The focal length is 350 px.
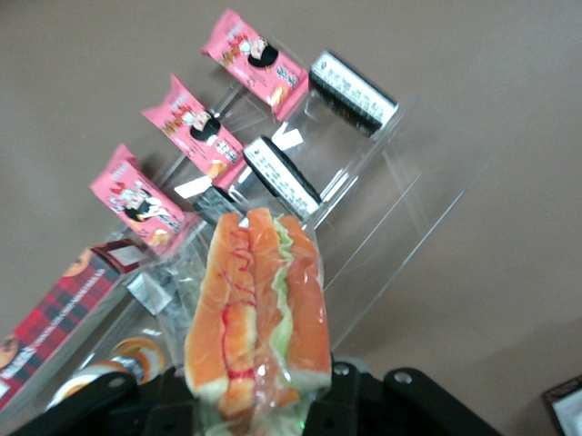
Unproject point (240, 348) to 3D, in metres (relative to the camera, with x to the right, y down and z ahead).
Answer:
(-0.017, 0.039, 0.106)

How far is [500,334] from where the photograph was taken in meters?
0.42

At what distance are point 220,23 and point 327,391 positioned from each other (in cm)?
37.9

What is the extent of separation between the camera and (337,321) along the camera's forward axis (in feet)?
1.39

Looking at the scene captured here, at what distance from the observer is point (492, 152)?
16.38 inches

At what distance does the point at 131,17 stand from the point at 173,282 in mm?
338

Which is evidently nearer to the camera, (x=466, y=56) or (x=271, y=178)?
(x=271, y=178)

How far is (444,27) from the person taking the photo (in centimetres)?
41.4

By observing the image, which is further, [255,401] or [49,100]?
[49,100]

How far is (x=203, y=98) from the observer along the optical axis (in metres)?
0.42

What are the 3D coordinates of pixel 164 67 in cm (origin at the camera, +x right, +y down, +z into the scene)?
(-15.8, -18.3, 42.0)

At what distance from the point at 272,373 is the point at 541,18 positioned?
516 millimetres

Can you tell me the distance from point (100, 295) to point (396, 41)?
42.0cm

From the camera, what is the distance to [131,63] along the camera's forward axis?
1.380 ft

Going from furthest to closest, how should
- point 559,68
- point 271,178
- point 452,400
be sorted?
point 559,68 → point 271,178 → point 452,400

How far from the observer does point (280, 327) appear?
0.11 m

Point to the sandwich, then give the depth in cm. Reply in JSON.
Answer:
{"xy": [255, 304], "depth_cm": 12.2}

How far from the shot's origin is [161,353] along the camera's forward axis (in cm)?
33.4
